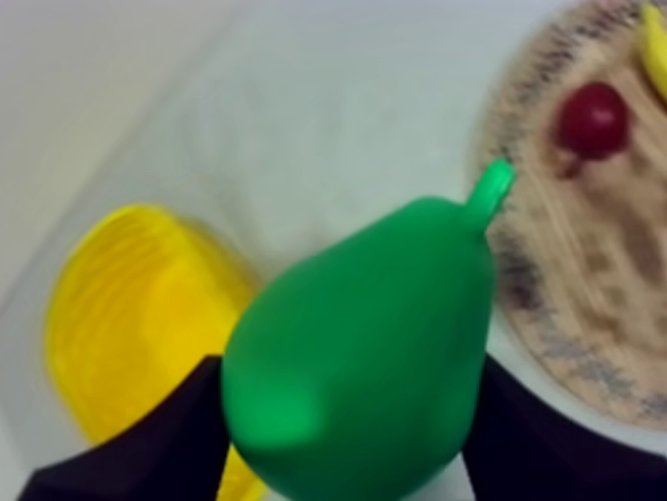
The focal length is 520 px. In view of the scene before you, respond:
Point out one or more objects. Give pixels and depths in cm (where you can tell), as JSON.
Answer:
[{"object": "yellow basket", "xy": [131, 320], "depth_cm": 46.4}, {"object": "wooden board", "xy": [637, 280], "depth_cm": 31.9}, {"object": "small red fruit", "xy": [591, 119], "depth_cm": 29.3}, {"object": "green pear", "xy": [357, 361]}]

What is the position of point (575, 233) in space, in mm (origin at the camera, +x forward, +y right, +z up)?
(336, 171, 12)

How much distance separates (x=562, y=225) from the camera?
0.34 meters

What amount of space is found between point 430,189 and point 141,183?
293mm

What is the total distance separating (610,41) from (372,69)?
194 mm

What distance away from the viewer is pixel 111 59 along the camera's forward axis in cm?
41.0

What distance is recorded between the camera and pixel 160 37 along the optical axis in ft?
1.39

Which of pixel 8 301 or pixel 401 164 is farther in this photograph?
pixel 8 301

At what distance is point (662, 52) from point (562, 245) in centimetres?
15.9

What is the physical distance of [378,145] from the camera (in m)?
0.40

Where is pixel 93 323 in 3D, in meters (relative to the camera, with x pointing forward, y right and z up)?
(0.428, -0.217, -0.065)

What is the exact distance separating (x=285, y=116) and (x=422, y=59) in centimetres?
12.8

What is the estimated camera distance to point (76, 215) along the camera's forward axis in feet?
1.74

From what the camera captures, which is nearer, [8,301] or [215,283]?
[215,283]

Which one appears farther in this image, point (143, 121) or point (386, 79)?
point (143, 121)

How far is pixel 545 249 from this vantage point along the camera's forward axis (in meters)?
0.34

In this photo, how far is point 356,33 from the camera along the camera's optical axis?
0.41 meters

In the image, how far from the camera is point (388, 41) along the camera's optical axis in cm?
40.1
